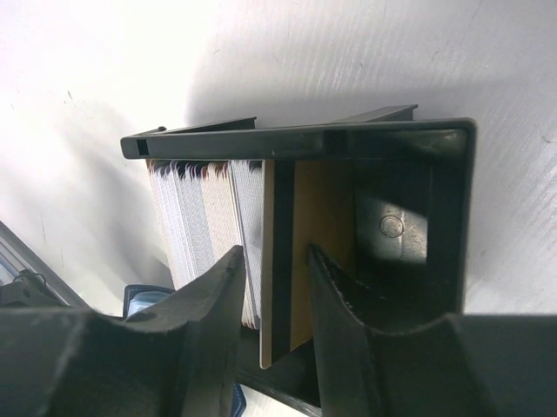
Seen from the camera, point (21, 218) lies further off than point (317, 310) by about 0.336 metres.
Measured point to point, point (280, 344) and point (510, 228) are 0.119 metres apart.
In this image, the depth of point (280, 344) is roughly 0.141 metres.
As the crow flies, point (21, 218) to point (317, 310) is 0.495 metres.
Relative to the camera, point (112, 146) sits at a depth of 0.304 metres.
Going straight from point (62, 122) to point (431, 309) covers 0.368 metres.
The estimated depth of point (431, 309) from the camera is 0.102 metres.
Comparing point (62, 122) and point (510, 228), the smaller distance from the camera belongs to point (510, 228).
